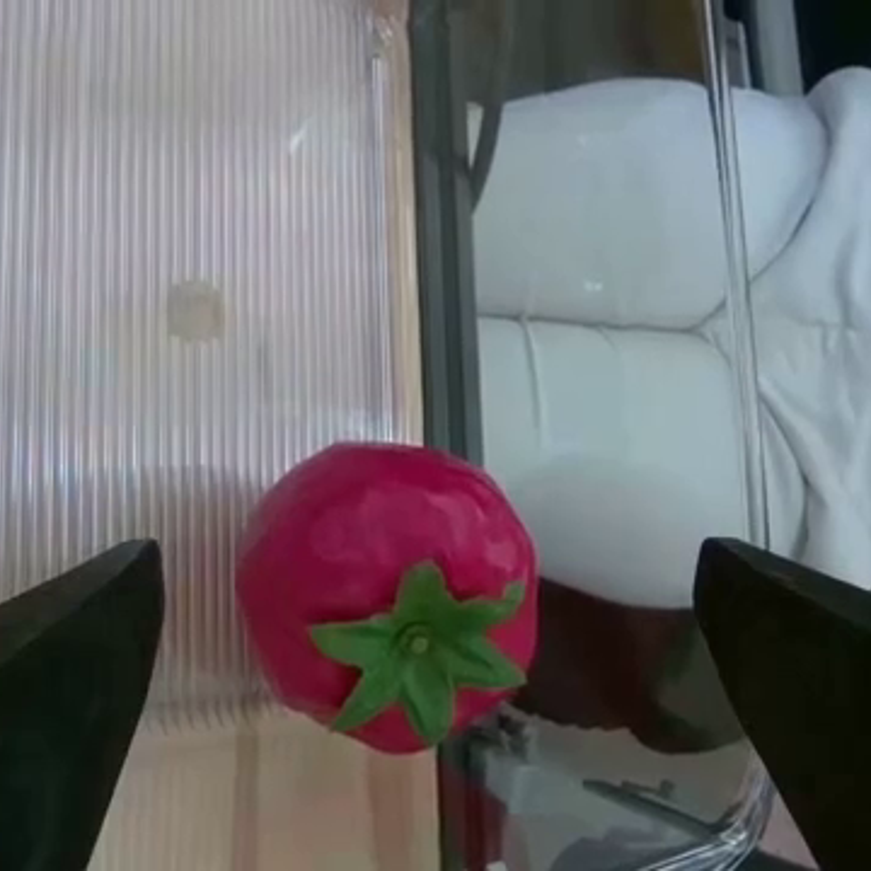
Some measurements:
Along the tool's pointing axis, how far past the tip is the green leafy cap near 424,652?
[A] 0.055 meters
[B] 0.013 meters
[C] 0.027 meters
[C] 0.027 meters
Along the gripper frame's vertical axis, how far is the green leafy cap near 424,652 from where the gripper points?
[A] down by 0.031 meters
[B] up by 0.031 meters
[A] down by 0.031 meters
